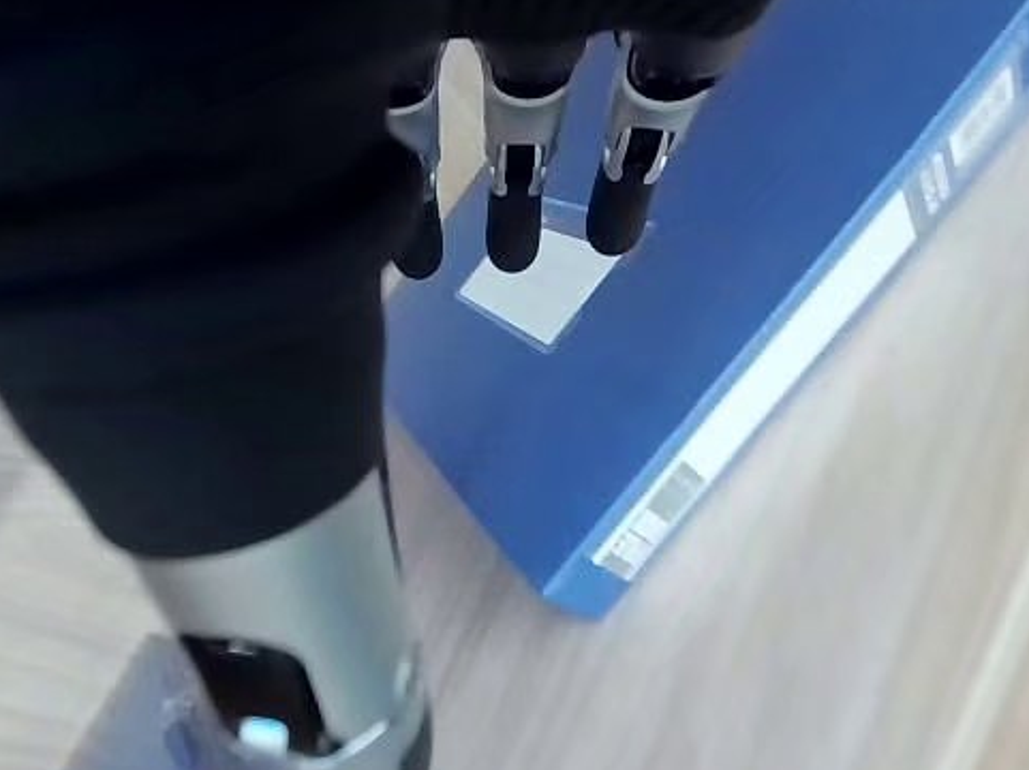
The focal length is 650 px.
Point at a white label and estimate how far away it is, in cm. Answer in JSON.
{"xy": [987, 116], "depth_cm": 18.6}
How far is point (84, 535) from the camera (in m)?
0.374
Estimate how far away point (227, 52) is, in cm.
4.4
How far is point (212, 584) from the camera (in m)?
0.062
